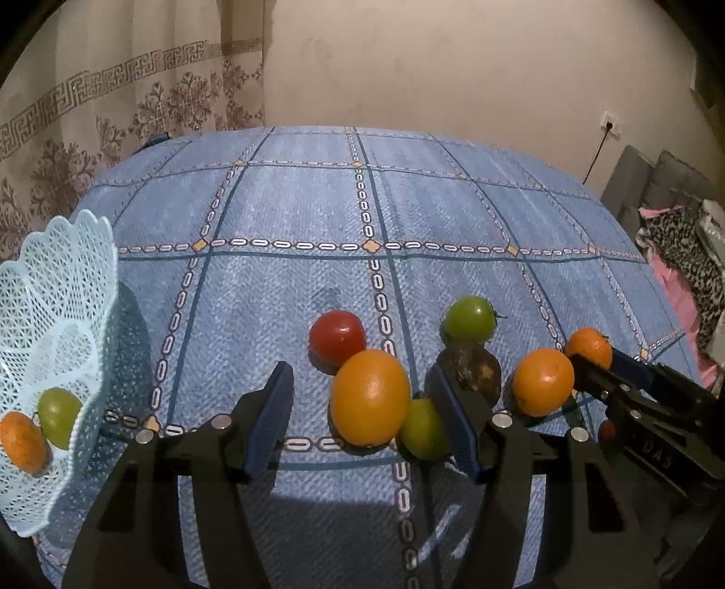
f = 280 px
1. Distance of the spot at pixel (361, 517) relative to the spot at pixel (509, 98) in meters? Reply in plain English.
Straight-line distance, the spot at pixel (509, 98) to the spot at pixel (361, 517): 1.226m.
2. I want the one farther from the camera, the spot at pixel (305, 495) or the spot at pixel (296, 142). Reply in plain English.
Measured from the camera, the farther of the spot at pixel (305, 495) and the spot at pixel (296, 142) is the spot at pixel (296, 142).
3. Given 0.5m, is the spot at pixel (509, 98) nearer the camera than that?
No.
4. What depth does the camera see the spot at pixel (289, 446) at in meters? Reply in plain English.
The spot at pixel (289, 446) is at a depth of 0.112m.
